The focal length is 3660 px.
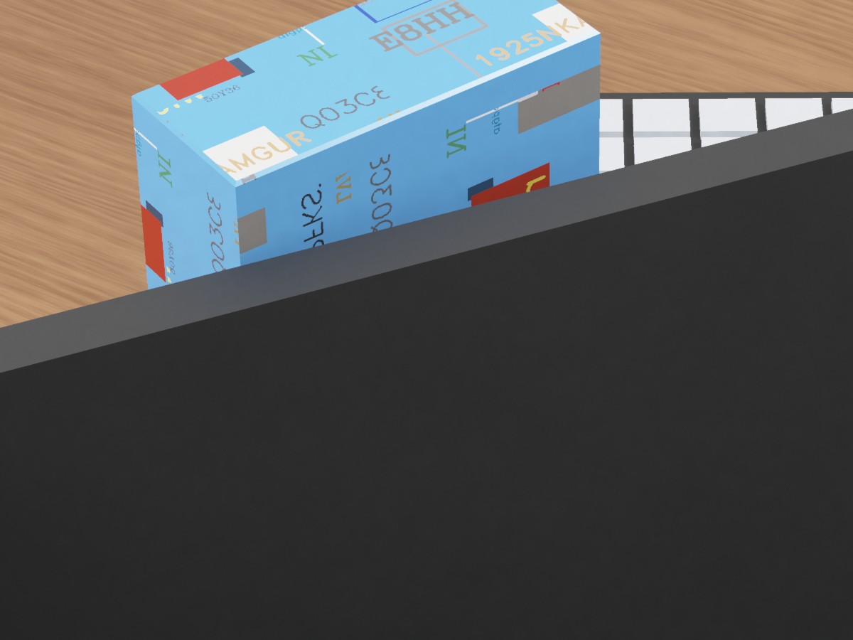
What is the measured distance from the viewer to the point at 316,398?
2.460ft

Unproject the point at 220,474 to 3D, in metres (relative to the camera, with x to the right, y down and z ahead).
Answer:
(-0.042, 0.032, 0.752)

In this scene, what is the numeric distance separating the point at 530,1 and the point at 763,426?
0.107 m

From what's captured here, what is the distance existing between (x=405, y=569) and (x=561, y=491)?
38mm

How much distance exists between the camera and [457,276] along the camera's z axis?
745 millimetres

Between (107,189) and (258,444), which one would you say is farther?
(107,189)

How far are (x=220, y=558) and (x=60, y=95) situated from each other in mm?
349

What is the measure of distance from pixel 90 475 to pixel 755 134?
0.517ft

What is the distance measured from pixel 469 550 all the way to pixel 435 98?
10.3 centimetres

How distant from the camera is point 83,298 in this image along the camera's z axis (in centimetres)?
101.1

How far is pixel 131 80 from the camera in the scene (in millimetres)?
1094

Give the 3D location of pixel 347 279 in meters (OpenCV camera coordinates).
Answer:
(-0.016, -0.008, 0.736)

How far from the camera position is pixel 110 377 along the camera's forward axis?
2.381ft

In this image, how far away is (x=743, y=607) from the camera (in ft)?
2.744

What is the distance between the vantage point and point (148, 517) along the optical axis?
75.1 centimetres

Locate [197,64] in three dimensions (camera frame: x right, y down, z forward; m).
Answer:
(-0.069, -0.077, 1.100)

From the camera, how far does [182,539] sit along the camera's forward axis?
29.85 inches

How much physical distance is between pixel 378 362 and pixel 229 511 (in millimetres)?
45

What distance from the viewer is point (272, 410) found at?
2.451 ft
